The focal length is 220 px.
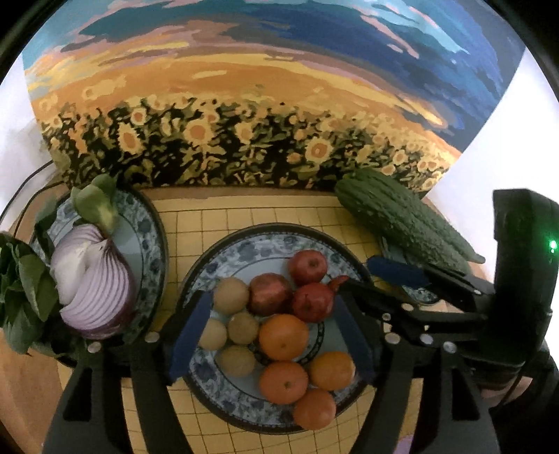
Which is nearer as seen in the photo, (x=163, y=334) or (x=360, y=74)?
(x=163, y=334)

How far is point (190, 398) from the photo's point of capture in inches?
4.93

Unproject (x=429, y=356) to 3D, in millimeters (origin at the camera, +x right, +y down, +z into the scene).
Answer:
(66, 49, 61)

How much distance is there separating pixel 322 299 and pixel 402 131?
183 millimetres

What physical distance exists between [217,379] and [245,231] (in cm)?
11.9

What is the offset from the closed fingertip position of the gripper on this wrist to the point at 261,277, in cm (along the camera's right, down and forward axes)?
(-0.6, -0.7, 2.1)

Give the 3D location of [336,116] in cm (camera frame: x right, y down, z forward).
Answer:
(5.7, -10.4, 15.5)

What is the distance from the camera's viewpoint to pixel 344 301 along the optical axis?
103mm

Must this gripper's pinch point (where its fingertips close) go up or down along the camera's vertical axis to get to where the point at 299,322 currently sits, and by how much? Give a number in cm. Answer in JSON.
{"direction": "down", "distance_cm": 2.3}

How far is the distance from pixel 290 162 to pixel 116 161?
0.553ft

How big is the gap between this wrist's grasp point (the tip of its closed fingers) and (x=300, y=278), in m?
0.04

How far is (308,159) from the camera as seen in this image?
7.75 inches

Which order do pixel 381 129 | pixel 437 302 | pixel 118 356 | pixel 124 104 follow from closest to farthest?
pixel 118 356 → pixel 124 104 → pixel 381 129 → pixel 437 302

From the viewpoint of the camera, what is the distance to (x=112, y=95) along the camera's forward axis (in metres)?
0.10

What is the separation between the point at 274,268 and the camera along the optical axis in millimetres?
181

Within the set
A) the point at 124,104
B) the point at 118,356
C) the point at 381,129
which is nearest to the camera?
the point at 118,356

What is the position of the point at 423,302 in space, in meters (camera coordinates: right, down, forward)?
(0.178, 0.074, 0.194)

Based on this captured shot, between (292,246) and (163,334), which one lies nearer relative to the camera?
(163,334)

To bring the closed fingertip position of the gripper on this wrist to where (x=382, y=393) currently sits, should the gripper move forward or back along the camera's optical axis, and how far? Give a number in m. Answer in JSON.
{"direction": "back", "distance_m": 0.085}

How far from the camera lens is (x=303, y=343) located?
136mm

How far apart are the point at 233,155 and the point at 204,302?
131 mm

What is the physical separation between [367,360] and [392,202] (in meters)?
0.16

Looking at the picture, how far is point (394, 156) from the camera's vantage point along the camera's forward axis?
20.0 cm

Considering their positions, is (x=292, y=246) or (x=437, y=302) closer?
(x=292, y=246)

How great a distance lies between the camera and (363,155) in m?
0.20

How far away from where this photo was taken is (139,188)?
18.8 centimetres

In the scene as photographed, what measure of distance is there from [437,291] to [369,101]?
0.17 meters
